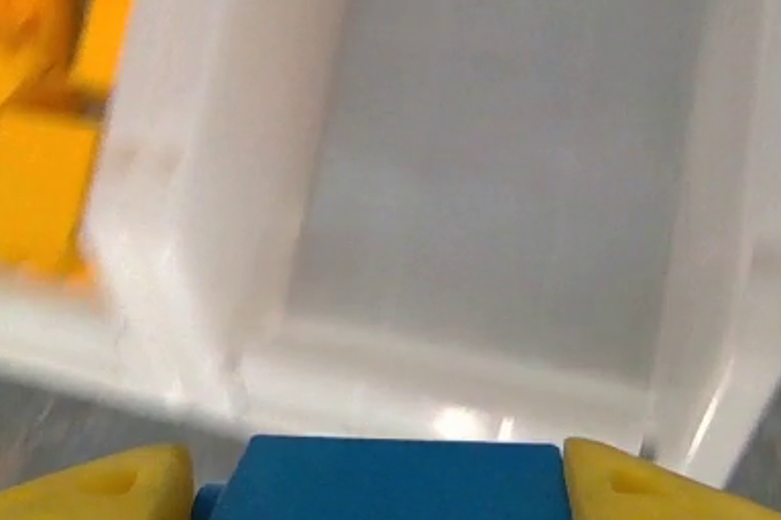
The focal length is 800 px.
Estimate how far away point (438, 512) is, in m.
0.079
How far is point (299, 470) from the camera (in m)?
0.086
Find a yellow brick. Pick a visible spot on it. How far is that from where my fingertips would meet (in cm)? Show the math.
Where the fingertips would meet: pixel (379, 487), depth ≈ 9.3 cm
Yellow brick: pixel (45, 153), depth ≈ 21.4 cm
Ahead = object depth − fingertip depth = 21.4 − 9.3 = 12.1 cm
Right of the fingertips ≈ -9.0 cm
Down from the fingertips ≈ -4.5 cm
Total distance = √(ahead² + right² + down²) = √(12.1² + (-9.0)² + (-4.5)²) = 15.7 cm
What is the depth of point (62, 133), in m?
0.214
